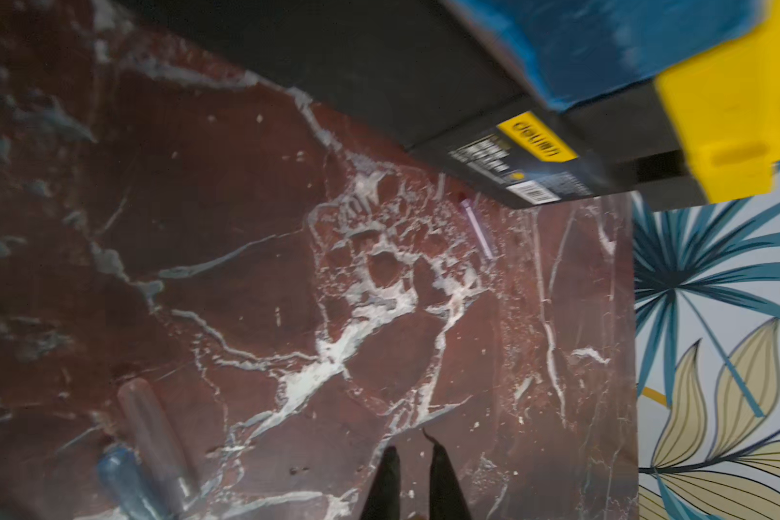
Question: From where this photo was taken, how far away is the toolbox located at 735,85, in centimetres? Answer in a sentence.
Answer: Looking through the camera, the toolbox located at 735,85 is about 9.9 centimetres away.

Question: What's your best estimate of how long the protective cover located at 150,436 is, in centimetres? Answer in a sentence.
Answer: Along its longest axis, the protective cover located at 150,436 measures 4.9 centimetres.

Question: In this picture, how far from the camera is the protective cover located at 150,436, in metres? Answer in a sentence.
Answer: Along the camera's viewing axis, the protective cover located at 150,436 is 0.118 metres out.

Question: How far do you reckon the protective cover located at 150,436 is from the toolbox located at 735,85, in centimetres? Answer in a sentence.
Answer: The 3D distance between the protective cover located at 150,436 and the toolbox located at 735,85 comes to 22.3 centimetres.

